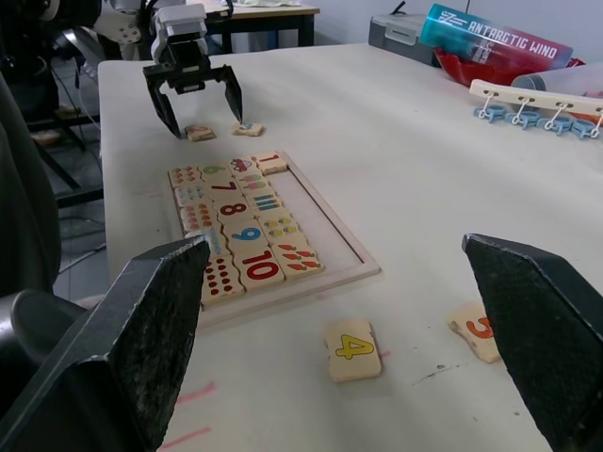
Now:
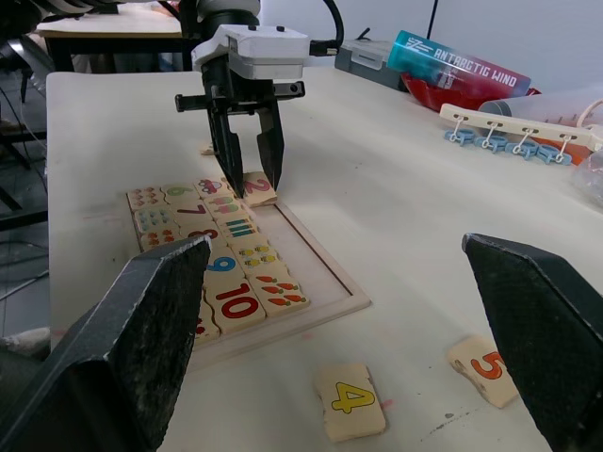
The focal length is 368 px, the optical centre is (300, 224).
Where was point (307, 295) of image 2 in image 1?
[322, 261]
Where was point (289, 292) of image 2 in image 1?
[306, 259]
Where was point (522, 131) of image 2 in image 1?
[555, 106]
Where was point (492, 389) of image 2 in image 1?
[482, 346]
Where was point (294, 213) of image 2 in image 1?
[317, 189]
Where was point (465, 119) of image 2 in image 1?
[496, 94]
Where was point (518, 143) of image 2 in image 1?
[551, 118]
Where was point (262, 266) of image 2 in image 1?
[284, 236]
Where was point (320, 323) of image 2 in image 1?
[333, 286]
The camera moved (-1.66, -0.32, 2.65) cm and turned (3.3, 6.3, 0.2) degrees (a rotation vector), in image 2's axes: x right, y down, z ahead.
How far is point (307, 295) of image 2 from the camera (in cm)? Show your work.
Same point in image 1: (322, 261)
Lens distortion: small
With the camera's turn undone = (322, 261) rotated by (-3.3, -6.3, -0.2) degrees = (282, 283)
Parallax in x = 282 - 307 = -25 px
Pixels from centre = 282 - 300 = -18 px
Depth = (focal length * move right - pixels from centre * move ahead) / parallax = (368 * (-1.66) - (-18) * 2.65) / (-25) = (-610.88 - (-47.7)) / (-25) = -563.18 / (-25) = 22.5 cm
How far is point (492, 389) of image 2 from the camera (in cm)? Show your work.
Same point in image 1: (482, 346)
Lens distortion: small
With the camera's turn undone = (482, 346) rotated by (-3.3, -6.3, -0.2) degrees = (438, 363)
Parallax in x = 438 - 492 = -54 px
Pixels from centre = 438 - 300 = 138 px
Depth = (focal length * move right - pixels from centre * move ahead) / parallax = (368 * (-1.66) - 138 * 2.65) / (-54) = (-610.88 - 365.7) / (-54) = -976.58 / (-54) = 18.1 cm
